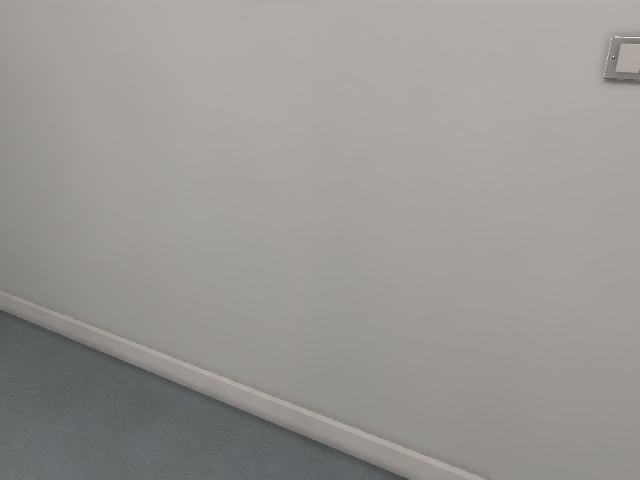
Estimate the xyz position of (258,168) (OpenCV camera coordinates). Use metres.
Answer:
(-0.189, -0.220, 1.676)

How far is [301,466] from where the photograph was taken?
5.600ft

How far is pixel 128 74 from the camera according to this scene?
6.047 ft

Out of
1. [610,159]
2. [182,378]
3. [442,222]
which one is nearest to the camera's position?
[610,159]

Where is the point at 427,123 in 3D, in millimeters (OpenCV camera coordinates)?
(272, -295, 1382)

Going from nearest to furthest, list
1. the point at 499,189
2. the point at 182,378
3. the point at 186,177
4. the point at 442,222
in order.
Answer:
1. the point at 499,189
2. the point at 442,222
3. the point at 186,177
4. the point at 182,378

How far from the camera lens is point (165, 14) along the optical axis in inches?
67.03

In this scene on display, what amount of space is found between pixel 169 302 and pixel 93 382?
0.44 m

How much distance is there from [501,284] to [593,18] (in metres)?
0.64

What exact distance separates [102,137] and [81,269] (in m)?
0.59

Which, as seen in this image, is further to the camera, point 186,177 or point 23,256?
point 23,256

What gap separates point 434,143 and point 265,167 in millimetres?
535

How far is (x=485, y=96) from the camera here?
4.256 ft

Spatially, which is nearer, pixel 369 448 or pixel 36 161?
pixel 369 448

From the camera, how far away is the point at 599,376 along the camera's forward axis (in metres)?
1.33

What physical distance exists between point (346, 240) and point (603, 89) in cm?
74.8

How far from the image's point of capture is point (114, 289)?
217.2 cm

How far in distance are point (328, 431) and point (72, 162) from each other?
138.6 cm

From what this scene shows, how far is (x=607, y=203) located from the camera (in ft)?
4.03

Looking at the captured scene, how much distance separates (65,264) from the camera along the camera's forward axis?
7.516 feet

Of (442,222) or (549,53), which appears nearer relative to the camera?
(549,53)

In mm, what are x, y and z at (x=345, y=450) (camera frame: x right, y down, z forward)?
(83, 684, 1773)

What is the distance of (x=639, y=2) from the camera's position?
110.6cm
